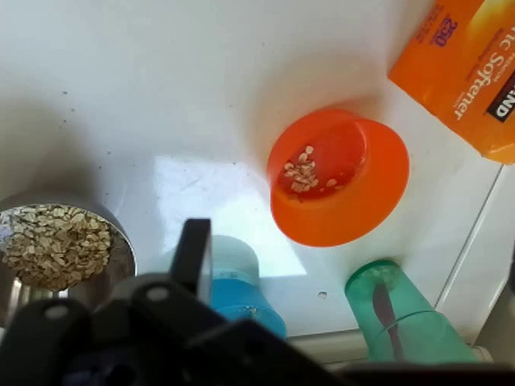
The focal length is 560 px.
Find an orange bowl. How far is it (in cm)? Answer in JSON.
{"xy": [356, 216], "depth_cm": 47.6}
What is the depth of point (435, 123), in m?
0.497
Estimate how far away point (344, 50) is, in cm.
43.4
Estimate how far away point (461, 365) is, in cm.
9.8
